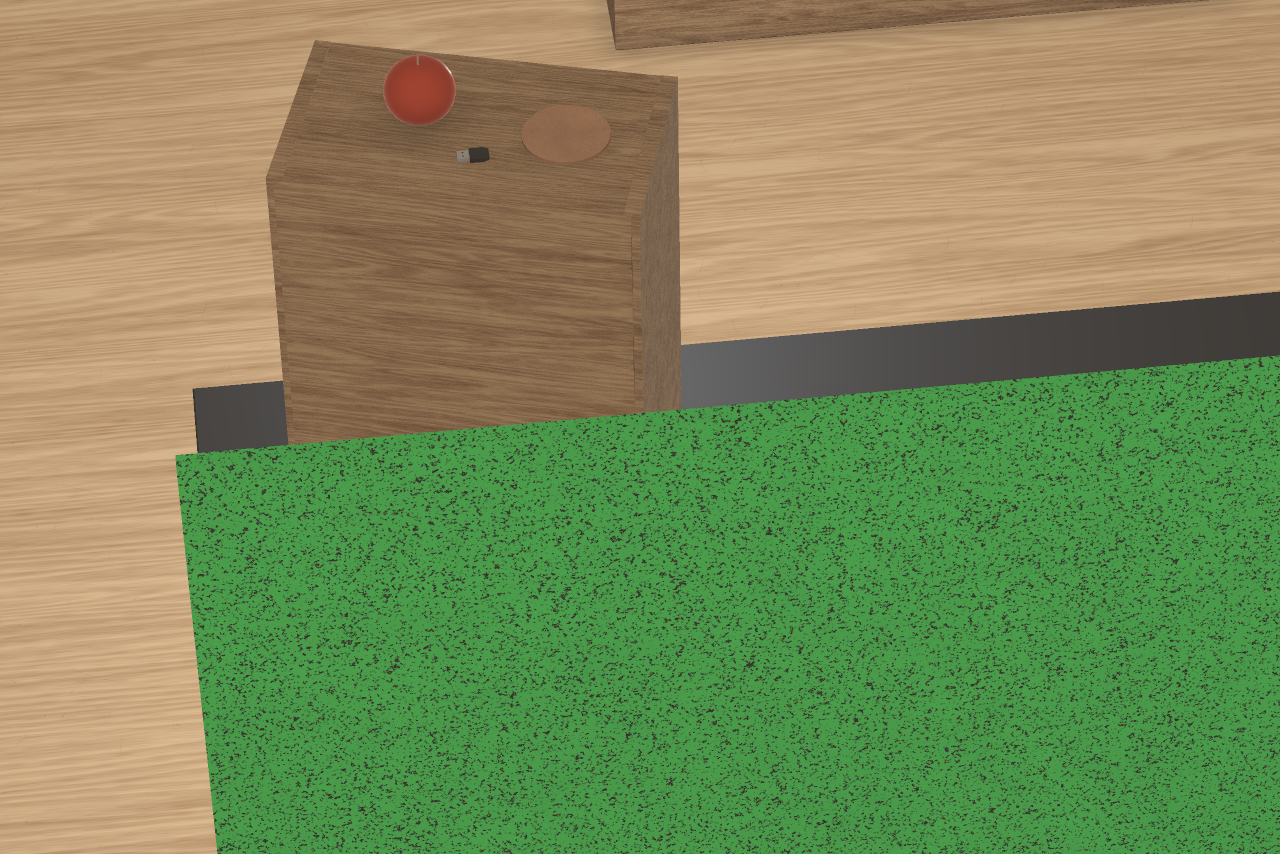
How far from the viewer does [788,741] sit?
5.044 meters

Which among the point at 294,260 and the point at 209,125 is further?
the point at 209,125

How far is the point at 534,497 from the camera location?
4771mm

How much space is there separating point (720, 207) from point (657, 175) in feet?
6.111

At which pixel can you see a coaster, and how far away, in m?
[566,135], 4.932 m

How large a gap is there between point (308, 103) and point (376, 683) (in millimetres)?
582

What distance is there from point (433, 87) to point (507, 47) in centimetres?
215.6

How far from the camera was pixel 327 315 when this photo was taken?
16.413 feet

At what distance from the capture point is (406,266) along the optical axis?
4939 millimetres

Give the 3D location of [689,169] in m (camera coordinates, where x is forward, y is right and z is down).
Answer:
(6.854, 0.068, -0.353)

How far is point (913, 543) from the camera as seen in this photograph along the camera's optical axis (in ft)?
15.987

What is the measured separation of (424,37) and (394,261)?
217.2cm

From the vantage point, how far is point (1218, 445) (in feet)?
15.849

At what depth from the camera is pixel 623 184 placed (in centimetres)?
488.2

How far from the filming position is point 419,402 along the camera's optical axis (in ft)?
16.610

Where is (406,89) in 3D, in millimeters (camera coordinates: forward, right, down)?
(4907, -229, -331)

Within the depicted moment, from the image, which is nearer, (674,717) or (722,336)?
(674,717)

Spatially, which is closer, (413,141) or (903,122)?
(413,141)
